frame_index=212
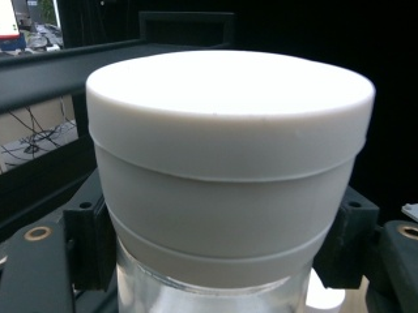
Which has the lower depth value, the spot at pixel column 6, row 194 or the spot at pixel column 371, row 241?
the spot at pixel column 371, row 241
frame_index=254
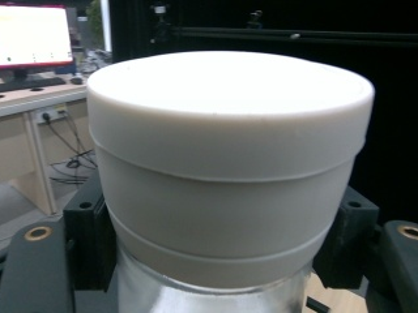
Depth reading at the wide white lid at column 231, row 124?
~4.7 cm
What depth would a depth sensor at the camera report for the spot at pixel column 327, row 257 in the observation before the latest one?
~8.3 cm
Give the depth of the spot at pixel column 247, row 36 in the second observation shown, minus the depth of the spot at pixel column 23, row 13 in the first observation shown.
-63.7 cm
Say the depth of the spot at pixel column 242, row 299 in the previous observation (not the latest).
~6.7 cm
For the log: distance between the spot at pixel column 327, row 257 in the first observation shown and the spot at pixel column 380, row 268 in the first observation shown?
~1.3 cm
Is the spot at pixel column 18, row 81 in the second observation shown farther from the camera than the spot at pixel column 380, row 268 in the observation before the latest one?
yes
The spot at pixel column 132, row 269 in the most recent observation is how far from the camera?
~7.1 cm
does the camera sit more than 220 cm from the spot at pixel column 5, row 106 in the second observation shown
no
